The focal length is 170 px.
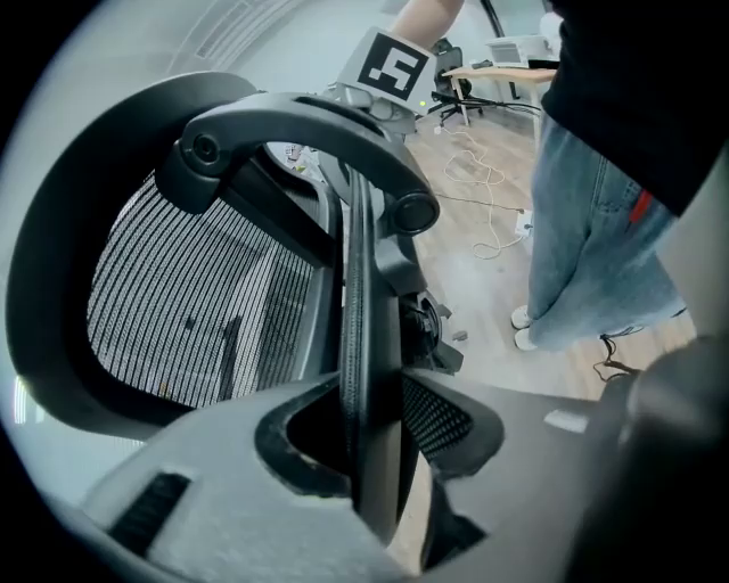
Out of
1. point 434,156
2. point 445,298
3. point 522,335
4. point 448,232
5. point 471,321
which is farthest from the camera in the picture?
point 434,156

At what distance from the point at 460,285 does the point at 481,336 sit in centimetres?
33.3

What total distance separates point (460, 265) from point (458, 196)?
25.96 inches

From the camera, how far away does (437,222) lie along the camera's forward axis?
1.25m

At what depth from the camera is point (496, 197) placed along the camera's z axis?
1020 millimetres

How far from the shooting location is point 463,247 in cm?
106.1

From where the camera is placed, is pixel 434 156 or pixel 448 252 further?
pixel 434 156

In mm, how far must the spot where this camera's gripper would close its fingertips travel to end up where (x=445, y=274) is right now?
1095

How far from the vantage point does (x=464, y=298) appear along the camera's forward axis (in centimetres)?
94.9

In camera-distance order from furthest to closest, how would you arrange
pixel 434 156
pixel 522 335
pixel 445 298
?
1. pixel 434 156
2. pixel 445 298
3. pixel 522 335

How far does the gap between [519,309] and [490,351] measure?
275 mm

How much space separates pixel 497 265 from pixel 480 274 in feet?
0.40

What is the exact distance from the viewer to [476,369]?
771 millimetres

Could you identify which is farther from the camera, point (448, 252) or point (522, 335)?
point (448, 252)

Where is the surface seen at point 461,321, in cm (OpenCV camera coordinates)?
(54.3, 18.5, 91.0)

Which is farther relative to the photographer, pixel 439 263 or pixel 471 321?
pixel 439 263

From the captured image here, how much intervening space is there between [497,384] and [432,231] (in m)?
1.10

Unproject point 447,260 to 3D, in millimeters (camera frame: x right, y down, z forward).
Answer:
(540, -201, 1098)

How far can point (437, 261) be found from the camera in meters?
1.14

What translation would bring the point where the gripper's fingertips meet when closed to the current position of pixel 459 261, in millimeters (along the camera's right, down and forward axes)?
(598, -241, 937)

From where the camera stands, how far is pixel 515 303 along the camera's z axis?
769 mm

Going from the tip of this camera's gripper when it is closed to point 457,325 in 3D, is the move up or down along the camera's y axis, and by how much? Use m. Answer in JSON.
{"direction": "down", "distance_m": 0.152}

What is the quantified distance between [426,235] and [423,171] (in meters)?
0.91

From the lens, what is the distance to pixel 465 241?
1.07 metres

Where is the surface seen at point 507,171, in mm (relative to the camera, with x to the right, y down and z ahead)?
(1158, -983, 1017)

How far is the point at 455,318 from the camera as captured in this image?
0.94 m
